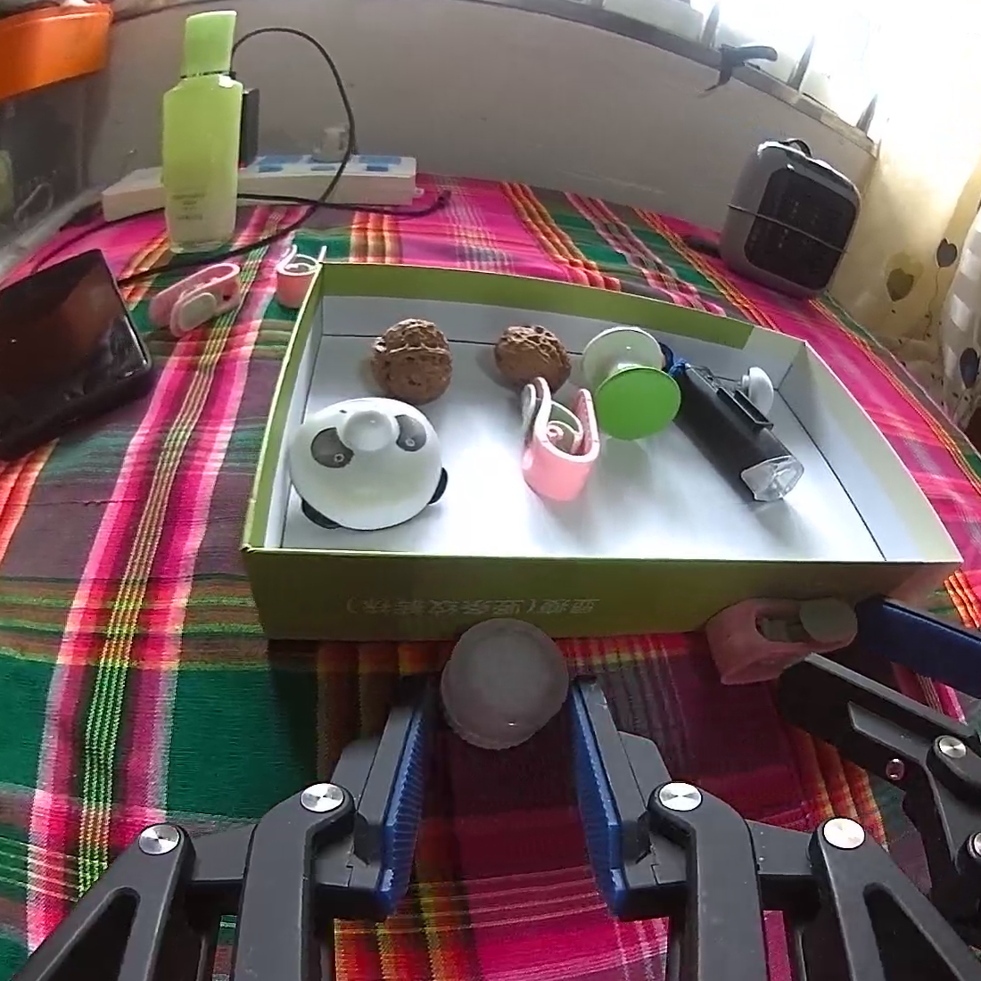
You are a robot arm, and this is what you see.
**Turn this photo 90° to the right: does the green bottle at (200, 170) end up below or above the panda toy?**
above

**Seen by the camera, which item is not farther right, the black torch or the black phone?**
the black phone

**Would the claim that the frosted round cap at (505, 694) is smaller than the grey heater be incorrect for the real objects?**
no

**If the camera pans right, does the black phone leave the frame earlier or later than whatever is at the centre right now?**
earlier

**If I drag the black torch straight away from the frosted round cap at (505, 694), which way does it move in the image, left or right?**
right

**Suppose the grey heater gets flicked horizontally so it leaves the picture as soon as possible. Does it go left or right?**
right

